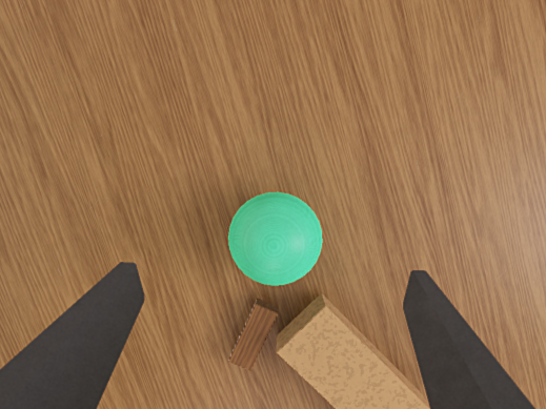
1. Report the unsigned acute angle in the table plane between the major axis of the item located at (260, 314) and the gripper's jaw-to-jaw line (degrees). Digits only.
66
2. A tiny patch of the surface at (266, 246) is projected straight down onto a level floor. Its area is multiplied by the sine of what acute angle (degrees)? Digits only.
82
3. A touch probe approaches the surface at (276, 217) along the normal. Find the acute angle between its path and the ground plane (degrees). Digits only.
56
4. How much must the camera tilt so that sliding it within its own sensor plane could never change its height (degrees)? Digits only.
3
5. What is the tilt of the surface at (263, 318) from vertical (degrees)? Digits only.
90
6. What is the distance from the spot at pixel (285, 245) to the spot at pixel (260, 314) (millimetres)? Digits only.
83
